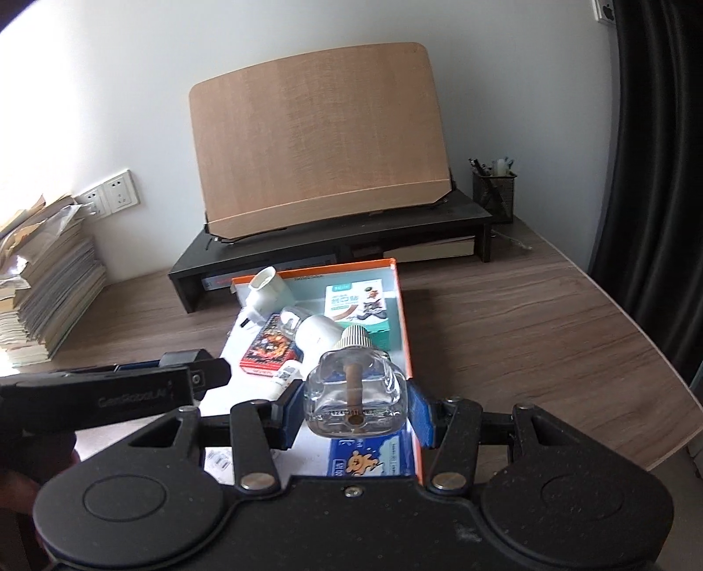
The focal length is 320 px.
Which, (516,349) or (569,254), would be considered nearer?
(516,349)

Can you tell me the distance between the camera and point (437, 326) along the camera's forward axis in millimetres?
370

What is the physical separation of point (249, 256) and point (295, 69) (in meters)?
0.298

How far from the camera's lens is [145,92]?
0.443 metres

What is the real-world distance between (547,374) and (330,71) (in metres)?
0.493

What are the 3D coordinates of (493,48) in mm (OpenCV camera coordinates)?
(271, -499, 438)

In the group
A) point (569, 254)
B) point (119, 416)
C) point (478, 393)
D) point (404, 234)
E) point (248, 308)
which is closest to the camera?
point (119, 416)

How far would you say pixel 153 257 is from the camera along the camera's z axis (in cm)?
64.2

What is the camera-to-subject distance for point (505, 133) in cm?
54.3

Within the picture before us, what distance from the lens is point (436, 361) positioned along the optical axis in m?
0.328

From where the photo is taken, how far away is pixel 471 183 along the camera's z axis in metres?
0.604

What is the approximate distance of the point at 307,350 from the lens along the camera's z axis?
0.929ft

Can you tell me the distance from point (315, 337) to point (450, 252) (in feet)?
0.953

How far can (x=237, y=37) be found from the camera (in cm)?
41.3

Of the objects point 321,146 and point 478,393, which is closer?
point 478,393

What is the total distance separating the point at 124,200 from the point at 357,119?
1.714 ft

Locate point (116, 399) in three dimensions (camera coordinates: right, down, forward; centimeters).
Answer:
(-9.2, 3.6, 9.9)
